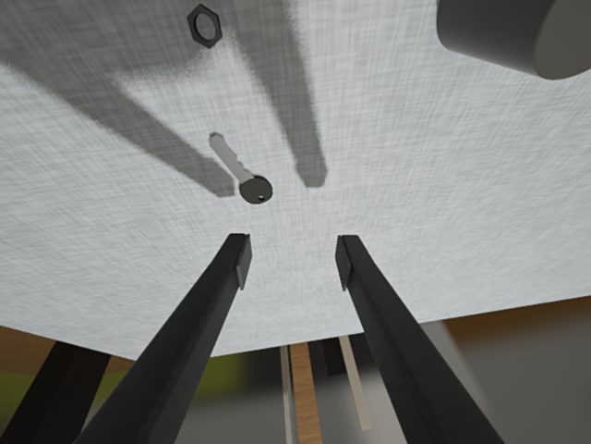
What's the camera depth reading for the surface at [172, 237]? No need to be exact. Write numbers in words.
Fifteen centimetres
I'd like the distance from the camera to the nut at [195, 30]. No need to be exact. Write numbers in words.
Seven centimetres
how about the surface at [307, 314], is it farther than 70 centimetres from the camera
No
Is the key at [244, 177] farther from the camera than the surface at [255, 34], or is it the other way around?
The key at [244, 177]
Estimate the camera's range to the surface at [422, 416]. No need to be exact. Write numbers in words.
Five centimetres
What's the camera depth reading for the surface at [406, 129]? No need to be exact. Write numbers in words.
Eleven centimetres
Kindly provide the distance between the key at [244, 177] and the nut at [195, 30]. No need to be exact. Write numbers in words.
Six centimetres
